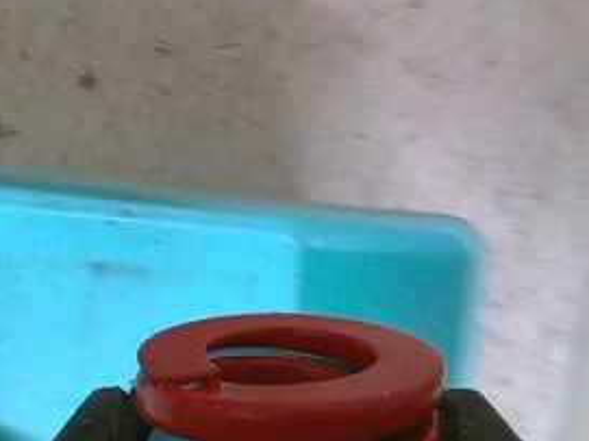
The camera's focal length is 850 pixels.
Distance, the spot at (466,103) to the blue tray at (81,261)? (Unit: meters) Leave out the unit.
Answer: 0.114
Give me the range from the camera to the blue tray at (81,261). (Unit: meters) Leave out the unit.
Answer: 0.202
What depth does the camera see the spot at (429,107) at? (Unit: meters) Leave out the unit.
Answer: 0.236
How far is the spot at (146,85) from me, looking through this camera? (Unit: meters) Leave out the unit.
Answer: 0.207
